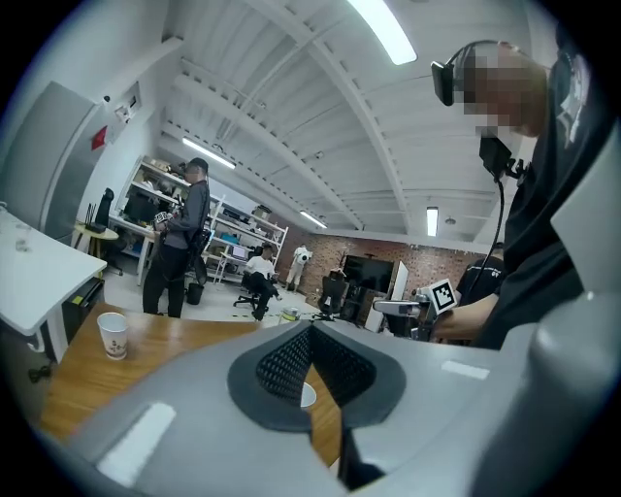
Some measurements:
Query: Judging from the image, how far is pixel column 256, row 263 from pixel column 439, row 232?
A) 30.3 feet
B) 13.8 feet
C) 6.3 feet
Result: B)
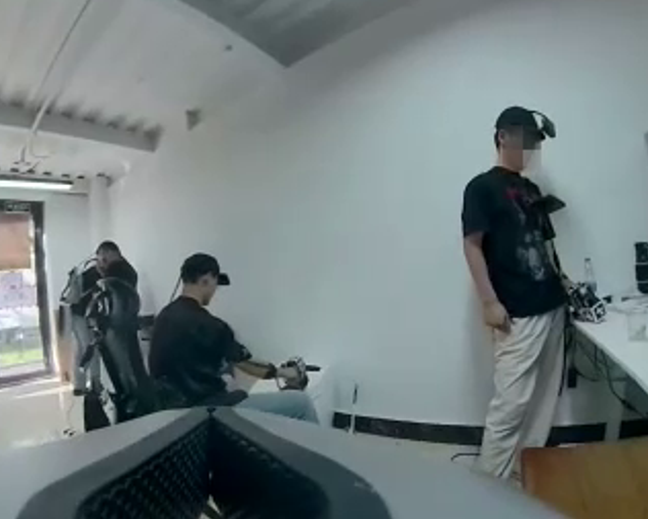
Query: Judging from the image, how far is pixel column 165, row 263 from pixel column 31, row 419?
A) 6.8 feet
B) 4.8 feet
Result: A)
